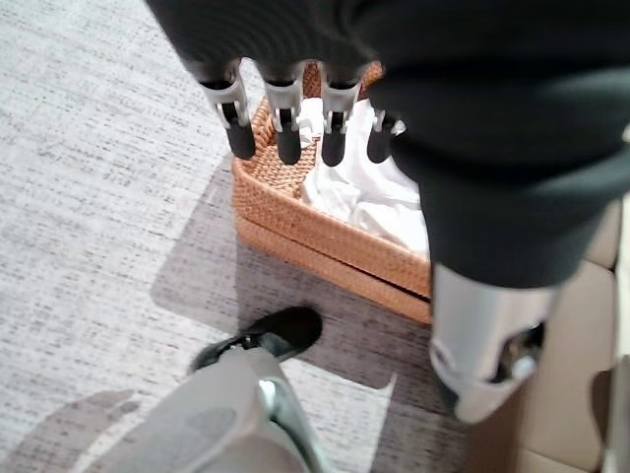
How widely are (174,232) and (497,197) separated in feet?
1.854

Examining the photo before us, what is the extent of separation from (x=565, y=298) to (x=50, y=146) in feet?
2.770

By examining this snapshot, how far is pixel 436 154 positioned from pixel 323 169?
410 millimetres

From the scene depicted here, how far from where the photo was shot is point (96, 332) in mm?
480

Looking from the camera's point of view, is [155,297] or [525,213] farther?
[155,297]

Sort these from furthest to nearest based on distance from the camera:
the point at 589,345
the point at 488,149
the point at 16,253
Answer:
the point at 16,253 → the point at 589,345 → the point at 488,149

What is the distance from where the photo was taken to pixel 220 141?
60.7cm

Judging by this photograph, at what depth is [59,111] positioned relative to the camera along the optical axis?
1.855ft

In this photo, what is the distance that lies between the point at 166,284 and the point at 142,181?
19.8 cm

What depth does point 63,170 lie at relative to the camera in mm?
537

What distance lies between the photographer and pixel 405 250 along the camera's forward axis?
0.337 meters

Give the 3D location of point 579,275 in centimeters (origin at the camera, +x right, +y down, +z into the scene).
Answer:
(33.4, 2.7, 40.1)

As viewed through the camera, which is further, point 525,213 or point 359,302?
point 359,302

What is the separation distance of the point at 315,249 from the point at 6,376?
0.491m

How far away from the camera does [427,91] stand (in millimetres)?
60

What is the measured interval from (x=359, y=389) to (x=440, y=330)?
477mm

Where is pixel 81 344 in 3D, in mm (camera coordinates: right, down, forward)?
(-371, 138, 471)

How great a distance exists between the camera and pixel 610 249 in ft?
1.346

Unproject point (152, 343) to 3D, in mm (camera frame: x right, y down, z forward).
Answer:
(-272, 142, 489)

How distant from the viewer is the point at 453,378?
0.370 ft

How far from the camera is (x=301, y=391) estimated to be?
1.692ft

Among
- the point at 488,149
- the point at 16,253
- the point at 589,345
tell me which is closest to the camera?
the point at 488,149
